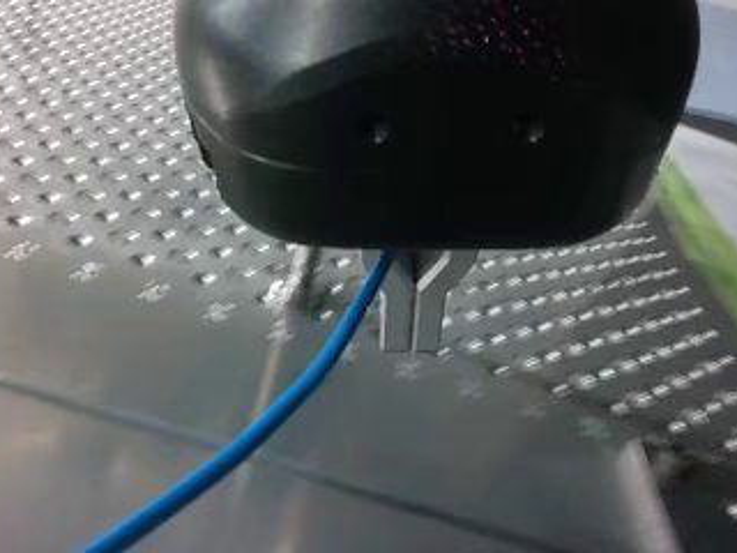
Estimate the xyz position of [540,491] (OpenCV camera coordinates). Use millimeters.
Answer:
(45, 56, 182)

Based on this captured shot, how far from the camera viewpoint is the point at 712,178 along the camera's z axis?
59.5cm

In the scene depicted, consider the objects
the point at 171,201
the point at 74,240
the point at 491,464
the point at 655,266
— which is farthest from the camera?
the point at 655,266

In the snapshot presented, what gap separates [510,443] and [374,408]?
1.57 inches

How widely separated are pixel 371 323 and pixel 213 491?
0.300 feet

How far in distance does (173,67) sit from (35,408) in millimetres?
292

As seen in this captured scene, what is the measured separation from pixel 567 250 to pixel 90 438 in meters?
0.251

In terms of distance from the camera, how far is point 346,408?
18.9 centimetres

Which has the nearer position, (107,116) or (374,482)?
(374,482)

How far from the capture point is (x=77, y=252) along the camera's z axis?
8.47 inches

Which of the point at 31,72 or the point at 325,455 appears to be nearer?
the point at 325,455

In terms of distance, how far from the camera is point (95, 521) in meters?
0.135

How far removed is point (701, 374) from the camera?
26.9 centimetres

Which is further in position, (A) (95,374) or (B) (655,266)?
(B) (655,266)

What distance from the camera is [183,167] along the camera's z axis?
292 millimetres

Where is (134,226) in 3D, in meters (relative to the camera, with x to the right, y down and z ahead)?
(-0.080, -0.017, 0.239)

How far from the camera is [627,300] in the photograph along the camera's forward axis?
0.309m

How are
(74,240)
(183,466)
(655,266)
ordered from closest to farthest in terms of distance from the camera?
(183,466)
(74,240)
(655,266)

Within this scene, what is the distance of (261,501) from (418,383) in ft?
0.231

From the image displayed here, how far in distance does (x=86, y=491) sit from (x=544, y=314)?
18.5cm

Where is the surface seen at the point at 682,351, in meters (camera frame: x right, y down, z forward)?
(0.126, 0.030, 0.282)

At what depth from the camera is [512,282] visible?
0.293 m

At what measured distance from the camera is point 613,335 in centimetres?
27.6
